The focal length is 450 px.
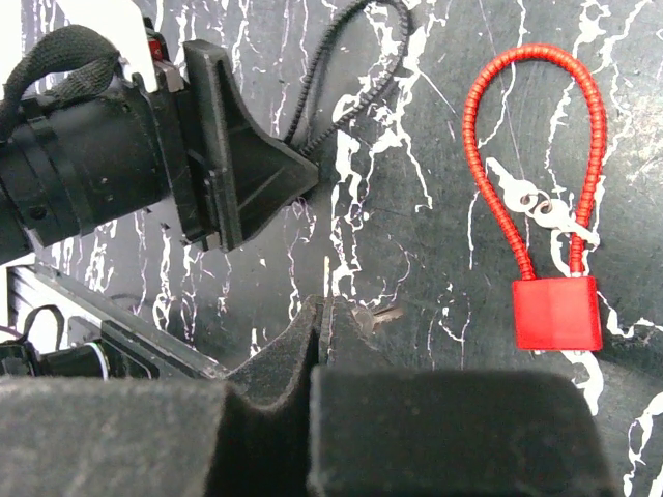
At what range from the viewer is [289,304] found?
317 mm

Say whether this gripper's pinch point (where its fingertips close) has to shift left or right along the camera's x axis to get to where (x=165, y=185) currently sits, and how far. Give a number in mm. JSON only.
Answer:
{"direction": "left", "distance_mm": 74}

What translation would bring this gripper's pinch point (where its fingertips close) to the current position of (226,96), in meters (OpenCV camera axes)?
(-0.044, -0.086, 0.052)

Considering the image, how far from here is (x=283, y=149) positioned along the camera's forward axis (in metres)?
0.24

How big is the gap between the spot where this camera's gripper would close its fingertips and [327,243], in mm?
143

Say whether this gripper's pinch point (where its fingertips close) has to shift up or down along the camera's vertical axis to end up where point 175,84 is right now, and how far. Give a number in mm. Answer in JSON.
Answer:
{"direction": "up", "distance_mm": 86}

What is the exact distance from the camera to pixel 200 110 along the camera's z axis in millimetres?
199

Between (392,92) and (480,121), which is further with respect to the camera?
(392,92)

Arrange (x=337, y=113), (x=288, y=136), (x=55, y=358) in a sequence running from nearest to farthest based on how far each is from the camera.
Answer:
(x=337, y=113)
(x=288, y=136)
(x=55, y=358)

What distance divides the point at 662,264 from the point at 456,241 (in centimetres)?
9.1

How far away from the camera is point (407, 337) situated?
257mm

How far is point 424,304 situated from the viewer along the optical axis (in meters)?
0.25

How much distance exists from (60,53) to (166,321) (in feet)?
0.92

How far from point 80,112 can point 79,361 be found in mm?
367

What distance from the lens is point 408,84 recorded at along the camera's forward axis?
0.808ft

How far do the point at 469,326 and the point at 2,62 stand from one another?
0.72 meters

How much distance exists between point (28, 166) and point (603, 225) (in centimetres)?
23.6

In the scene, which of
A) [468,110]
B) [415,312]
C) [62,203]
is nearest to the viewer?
[62,203]

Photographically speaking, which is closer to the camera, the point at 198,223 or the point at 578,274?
the point at 578,274

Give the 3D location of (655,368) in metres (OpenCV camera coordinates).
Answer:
(0.135, 0.050, 0.179)

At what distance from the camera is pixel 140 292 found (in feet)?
1.48

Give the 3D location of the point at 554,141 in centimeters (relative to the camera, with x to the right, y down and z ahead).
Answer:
(10.2, -4.9, 20.0)

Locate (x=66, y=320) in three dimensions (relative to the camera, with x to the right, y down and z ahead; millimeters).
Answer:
(-334, 91, 577)

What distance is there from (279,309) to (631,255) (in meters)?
0.22

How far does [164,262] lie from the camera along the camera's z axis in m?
0.42

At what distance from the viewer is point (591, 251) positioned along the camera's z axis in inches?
7.57

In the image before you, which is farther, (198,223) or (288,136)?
(288,136)
